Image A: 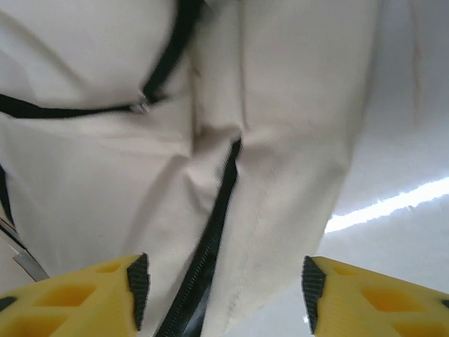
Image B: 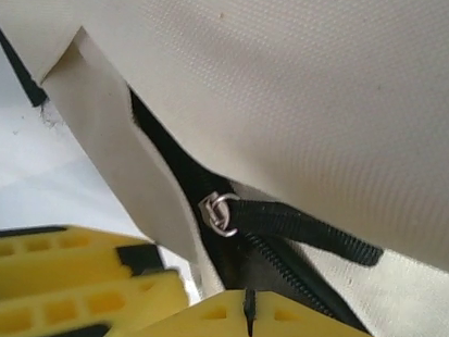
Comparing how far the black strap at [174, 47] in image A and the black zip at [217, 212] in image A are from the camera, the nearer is the black strap.
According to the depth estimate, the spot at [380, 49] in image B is 8 cm from the camera.
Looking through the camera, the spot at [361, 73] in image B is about 9 cm away.
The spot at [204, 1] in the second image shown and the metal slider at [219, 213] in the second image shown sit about 6 cm from each other.
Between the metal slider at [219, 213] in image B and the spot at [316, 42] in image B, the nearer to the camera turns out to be the spot at [316, 42] in image B.
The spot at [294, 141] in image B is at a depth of 10 cm.
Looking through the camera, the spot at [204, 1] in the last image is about 10 cm away.
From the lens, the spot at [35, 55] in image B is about 17 cm away.
